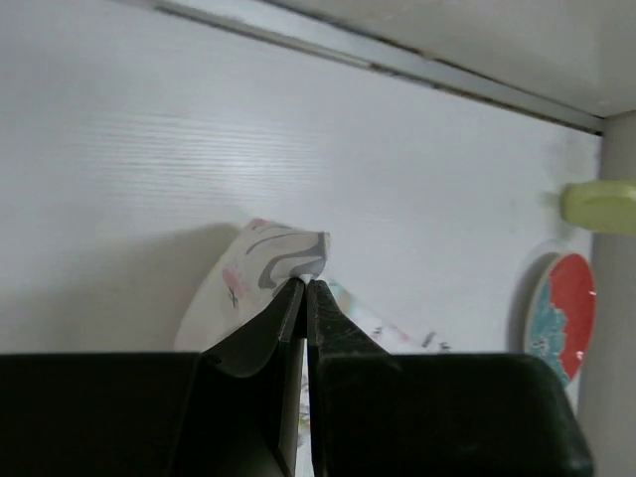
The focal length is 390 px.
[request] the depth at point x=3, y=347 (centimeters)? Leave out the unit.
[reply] 21.6
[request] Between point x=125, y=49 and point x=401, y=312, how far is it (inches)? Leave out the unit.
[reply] 12.8
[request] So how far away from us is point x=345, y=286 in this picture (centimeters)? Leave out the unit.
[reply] 35.5
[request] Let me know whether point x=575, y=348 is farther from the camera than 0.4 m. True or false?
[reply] true
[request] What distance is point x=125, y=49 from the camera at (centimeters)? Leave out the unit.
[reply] 23.8
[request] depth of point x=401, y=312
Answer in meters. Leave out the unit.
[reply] 0.402
